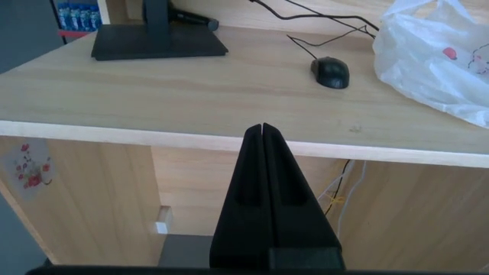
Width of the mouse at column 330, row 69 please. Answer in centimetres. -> 5.4 cm
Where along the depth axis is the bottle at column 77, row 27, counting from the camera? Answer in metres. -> 1.208 m
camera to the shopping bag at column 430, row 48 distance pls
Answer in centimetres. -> 35.1 cm
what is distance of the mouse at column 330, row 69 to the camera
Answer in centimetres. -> 38.1 cm
